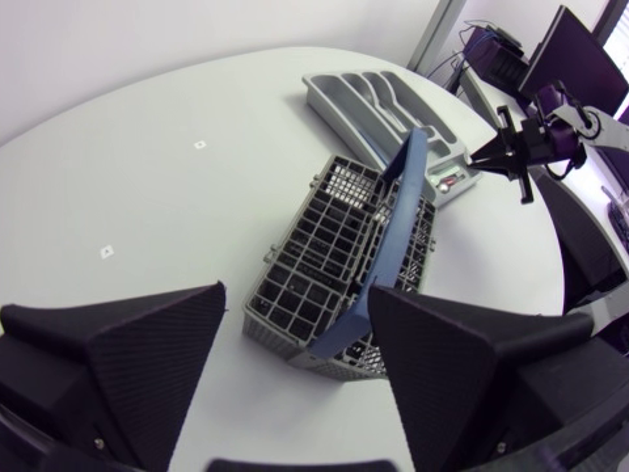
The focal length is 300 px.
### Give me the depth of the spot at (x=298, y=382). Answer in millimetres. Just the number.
322

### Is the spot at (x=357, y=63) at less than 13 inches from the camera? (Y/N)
N

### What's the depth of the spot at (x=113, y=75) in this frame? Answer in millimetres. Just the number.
458

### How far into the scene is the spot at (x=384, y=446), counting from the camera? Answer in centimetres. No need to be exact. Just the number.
30

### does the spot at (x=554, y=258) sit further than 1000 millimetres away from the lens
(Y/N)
N

